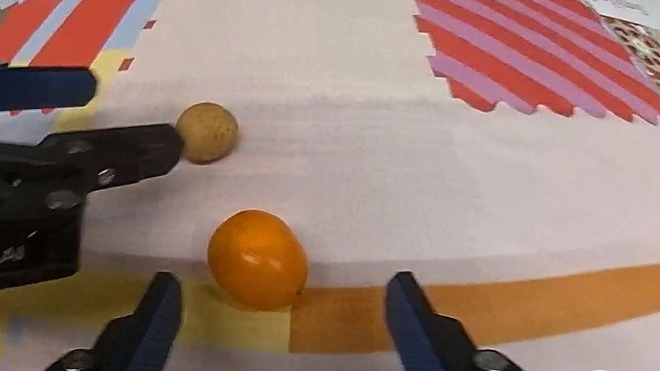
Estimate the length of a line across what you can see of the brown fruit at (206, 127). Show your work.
Real size ≈ 2.6 cm
Edges: (200, 103), (216, 161)
Size in pixels = sqrt((216 - 200)^2 + (161 - 103)^2) = 60 px
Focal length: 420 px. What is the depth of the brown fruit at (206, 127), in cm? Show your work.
Distance from the camera = focal length * real size / size in pixels = 420 * 2.6 / 60 = 18.2 cm
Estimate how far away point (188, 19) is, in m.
0.271
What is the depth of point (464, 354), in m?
0.080
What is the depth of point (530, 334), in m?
0.124
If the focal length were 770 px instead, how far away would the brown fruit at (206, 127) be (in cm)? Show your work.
Distance from the camera = focal length * real size / size in pixels = 770 * 2.6 / 60 = 33.4 cm
